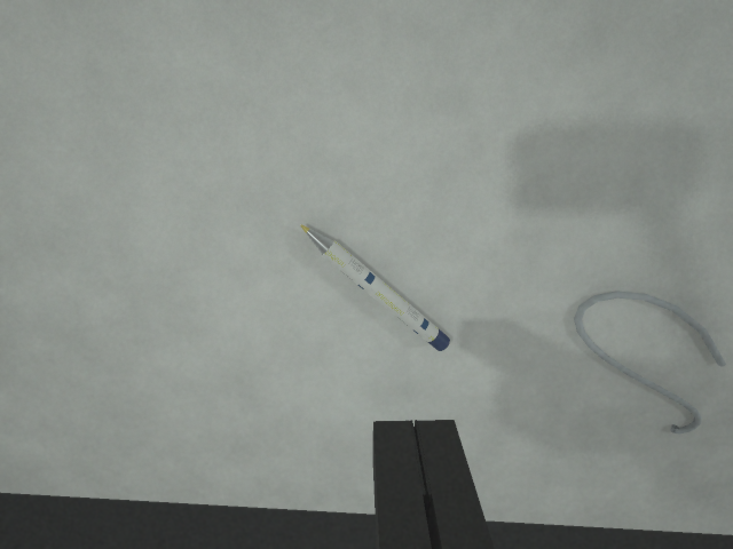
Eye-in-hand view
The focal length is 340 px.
If I'm looking through this camera, how far away is the spot at pixel (482, 232)? Write numbers in words. Nine inches
Could you tell me how far apart the spot at pixel (378, 7) and the marker at (378, 289) really are? Write numbers in words. Six inches
What's the depth to the marker at (378, 289)? Write numbers in words. Nine inches
Estimate the distance between the camera and the spot at pixel (469, 16). Write numbers in words. Seven inches
